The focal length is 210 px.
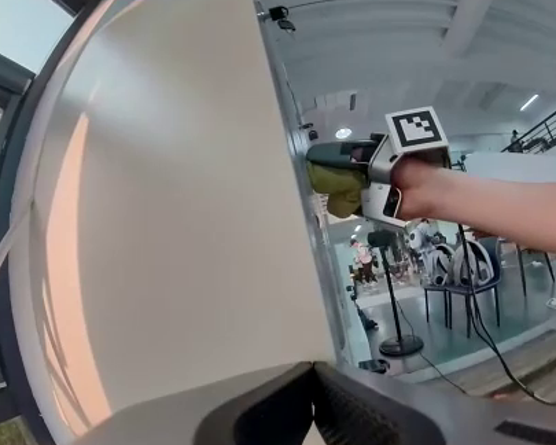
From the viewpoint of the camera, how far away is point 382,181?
0.243 m

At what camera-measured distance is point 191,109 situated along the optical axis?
14.3cm

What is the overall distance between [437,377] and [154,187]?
1.888 m

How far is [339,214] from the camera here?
326 millimetres

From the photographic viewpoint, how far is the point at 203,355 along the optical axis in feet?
0.368

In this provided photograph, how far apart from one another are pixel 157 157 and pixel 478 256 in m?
2.141

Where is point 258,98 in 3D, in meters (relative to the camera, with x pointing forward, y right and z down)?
(0.133, -0.014, -0.083)

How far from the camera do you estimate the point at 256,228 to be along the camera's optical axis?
0.113m

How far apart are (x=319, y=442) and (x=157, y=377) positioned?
12.1cm

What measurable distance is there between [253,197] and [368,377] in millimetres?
108

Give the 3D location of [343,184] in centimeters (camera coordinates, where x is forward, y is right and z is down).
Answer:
(29.5, 9.4, -5.7)

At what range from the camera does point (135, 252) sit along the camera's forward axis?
0.134 metres

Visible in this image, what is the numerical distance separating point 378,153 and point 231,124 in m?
0.186

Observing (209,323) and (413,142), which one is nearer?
(209,323)

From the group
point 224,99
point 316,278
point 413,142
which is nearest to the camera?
point 316,278

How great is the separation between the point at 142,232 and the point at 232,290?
7.8 centimetres

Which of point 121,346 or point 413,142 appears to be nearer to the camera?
point 121,346

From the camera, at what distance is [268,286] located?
10.8cm

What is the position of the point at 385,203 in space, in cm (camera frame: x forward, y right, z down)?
(24.2, 13.3, -2.7)

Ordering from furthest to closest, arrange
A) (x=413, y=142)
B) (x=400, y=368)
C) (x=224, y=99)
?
1. (x=400, y=368)
2. (x=413, y=142)
3. (x=224, y=99)

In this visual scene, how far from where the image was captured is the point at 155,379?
11.3cm

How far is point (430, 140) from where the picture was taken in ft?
0.676

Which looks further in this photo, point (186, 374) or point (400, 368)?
point (400, 368)
